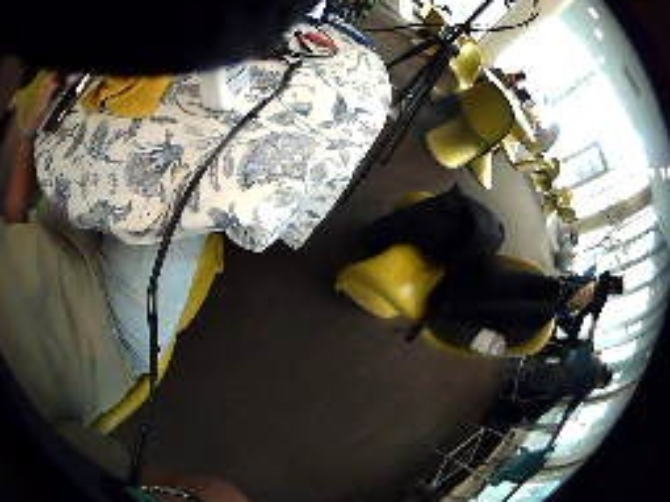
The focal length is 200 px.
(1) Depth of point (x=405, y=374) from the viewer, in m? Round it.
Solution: Approx. 1.03 m.
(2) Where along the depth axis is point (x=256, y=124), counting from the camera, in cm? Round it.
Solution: Approx. 23 cm.
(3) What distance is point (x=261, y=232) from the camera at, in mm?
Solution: Approx. 246 mm.
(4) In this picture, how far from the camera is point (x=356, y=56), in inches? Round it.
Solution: Approx. 13 in.
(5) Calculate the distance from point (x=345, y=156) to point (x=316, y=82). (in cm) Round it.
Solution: Approx. 16 cm.
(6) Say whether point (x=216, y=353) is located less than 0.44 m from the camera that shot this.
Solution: No.
